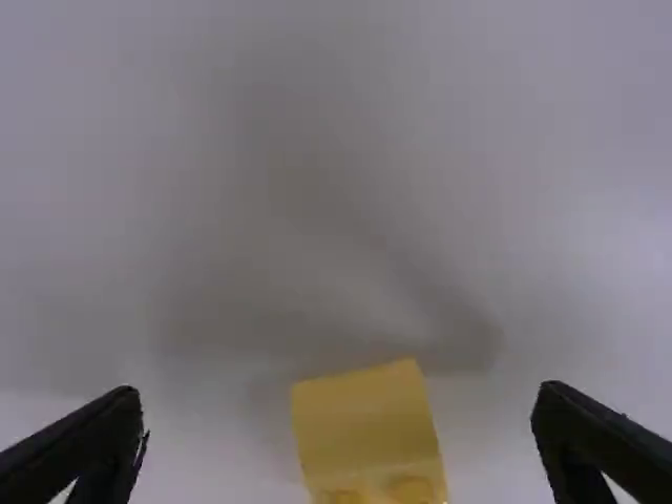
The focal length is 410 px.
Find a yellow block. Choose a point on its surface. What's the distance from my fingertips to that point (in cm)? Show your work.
Where the fingertips would meet: at (340, 407), depth ≈ 9.5 cm
Yellow block: at (364, 433), depth ≈ 9.5 cm
Forward = object depth - fingertip depth = 9.5 - 9.5 = 0.0 cm
Right of the fingertips ≈ 0.6 cm
Down from the fingertips ≈ 0.6 cm
Total distance = √(forward² + right² + down²) = √(0.0² + 0.6² + 0.6²) = 0.8 cm
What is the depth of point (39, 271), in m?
0.090
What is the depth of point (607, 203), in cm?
9.0
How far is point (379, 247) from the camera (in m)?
0.092
